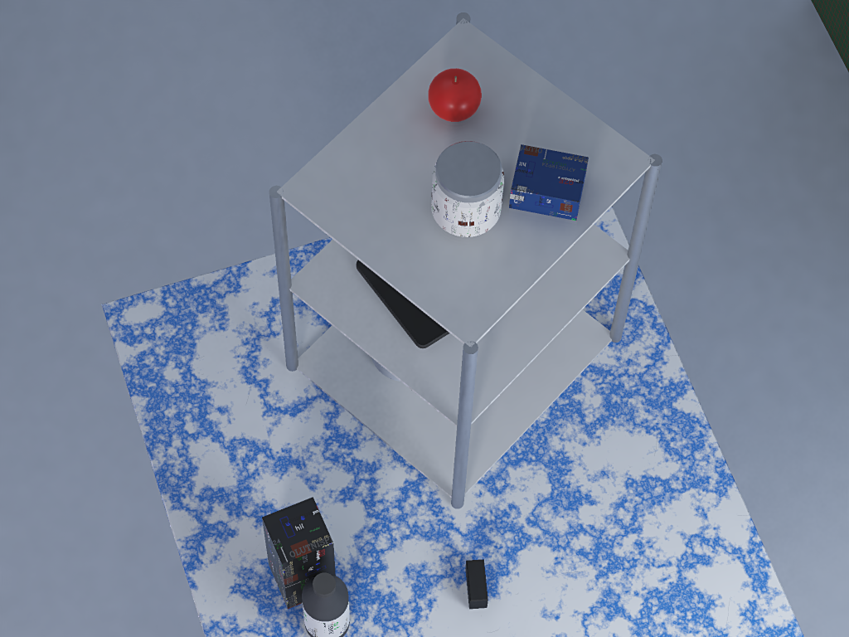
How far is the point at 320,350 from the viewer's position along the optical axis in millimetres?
3007

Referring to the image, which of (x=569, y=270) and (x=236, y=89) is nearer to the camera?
(x=569, y=270)

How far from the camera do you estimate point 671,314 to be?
12.295 ft

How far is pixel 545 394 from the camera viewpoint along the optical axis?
2.981 m

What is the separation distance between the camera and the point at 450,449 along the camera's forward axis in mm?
2940

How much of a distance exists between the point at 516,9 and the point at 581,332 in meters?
1.196

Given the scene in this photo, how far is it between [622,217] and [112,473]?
3.443ft

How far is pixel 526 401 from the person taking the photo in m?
2.975

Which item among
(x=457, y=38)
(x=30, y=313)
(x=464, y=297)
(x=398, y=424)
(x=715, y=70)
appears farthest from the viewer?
(x=715, y=70)

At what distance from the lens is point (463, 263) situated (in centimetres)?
251.4

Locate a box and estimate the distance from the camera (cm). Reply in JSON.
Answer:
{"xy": [298, 548], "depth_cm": 268.1}

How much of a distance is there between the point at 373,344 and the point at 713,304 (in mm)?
1183

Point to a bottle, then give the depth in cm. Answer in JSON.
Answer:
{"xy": [326, 606], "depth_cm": 270.6}

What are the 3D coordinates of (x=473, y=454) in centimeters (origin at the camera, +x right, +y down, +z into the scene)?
(6.9, 19.3, 293.7)

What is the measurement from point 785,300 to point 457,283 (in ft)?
4.617

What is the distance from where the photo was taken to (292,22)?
402.2 cm

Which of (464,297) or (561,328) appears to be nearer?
(464,297)

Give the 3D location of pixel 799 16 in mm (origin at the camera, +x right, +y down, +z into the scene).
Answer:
(737, -594, 4050)

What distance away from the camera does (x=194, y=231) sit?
12.494ft
